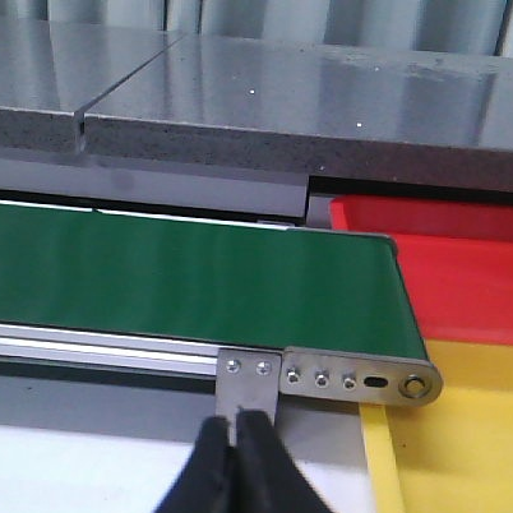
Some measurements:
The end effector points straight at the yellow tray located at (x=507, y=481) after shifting 14.4 centimetres right and 14.3 centimetres down.
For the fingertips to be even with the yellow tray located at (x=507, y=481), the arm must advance 18.5 centimetres.
